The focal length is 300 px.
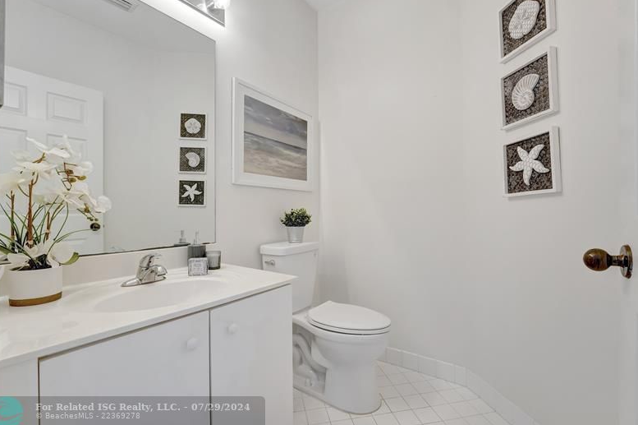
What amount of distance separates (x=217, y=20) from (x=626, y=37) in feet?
5.23

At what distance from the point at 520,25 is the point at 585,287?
1.13 m

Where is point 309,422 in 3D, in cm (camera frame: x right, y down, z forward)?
(-4, 101, 143)

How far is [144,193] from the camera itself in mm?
1226

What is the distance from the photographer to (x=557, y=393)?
3.88ft

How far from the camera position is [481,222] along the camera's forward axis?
5.30ft

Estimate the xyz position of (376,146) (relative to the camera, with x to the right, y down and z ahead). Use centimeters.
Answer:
(40, -45, 204)

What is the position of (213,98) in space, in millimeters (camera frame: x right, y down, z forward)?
(-531, -576, 1488)

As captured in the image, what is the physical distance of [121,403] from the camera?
71 centimetres

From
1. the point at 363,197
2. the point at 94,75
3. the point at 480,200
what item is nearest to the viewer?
the point at 94,75

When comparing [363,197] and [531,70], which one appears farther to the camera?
[363,197]

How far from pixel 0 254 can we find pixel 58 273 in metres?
0.16

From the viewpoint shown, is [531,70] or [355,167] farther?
[355,167]

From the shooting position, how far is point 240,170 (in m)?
1.62

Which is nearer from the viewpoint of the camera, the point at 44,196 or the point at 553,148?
the point at 44,196

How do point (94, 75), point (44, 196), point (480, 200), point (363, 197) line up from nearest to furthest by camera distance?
1. point (44, 196)
2. point (94, 75)
3. point (480, 200)
4. point (363, 197)

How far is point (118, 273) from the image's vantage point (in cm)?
114

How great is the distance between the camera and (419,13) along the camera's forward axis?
1.86m

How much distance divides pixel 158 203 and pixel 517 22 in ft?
5.88

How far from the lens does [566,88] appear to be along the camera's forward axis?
3.67ft

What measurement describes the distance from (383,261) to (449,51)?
4.48ft

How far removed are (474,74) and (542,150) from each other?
0.66m

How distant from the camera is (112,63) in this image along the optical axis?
44.7 inches
